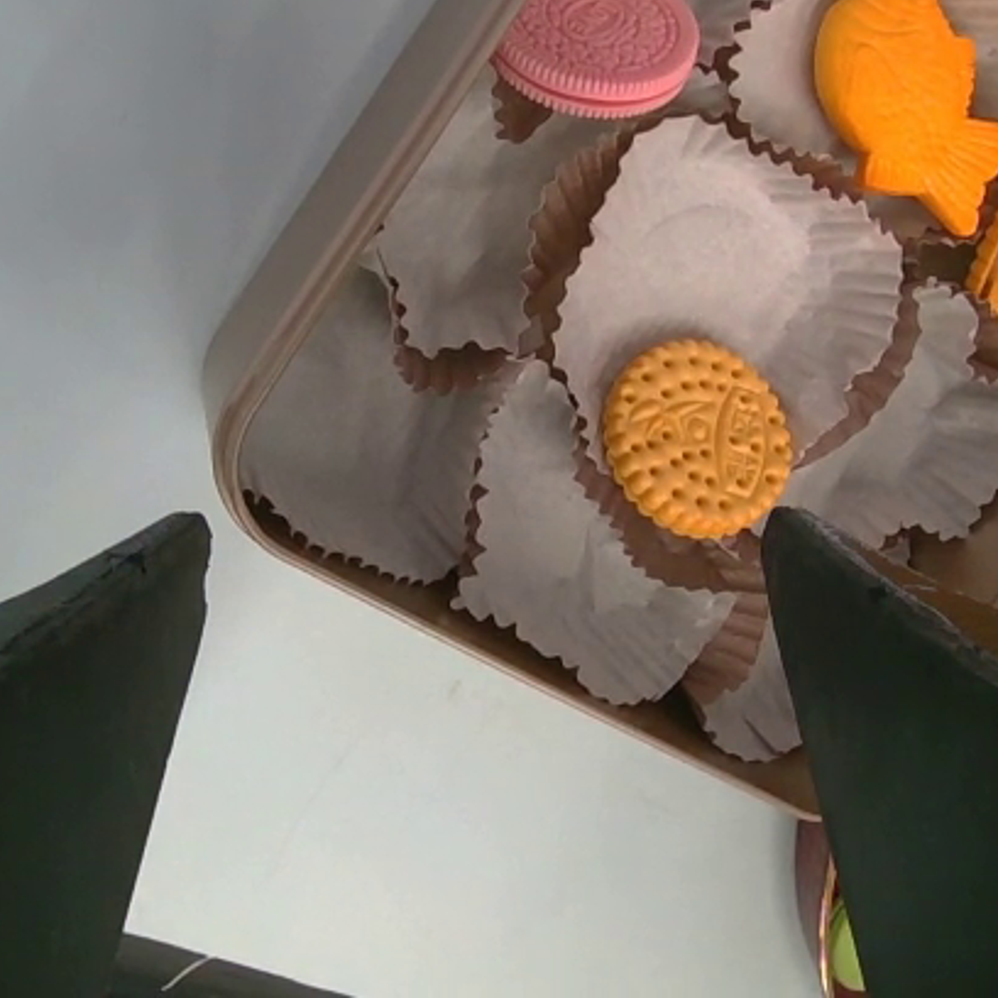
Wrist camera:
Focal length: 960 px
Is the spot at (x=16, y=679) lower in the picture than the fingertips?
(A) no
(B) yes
(B)
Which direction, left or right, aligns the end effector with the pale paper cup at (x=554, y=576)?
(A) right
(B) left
(A)
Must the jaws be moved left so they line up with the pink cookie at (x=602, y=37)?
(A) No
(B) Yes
(A)
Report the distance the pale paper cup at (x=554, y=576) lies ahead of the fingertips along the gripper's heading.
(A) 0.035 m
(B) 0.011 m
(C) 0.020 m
(A)
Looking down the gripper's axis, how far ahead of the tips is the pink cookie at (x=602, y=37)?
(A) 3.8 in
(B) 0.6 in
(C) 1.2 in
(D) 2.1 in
(A)
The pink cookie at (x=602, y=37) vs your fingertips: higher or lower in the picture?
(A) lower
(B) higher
(B)
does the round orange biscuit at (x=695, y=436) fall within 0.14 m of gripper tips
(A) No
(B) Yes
(B)
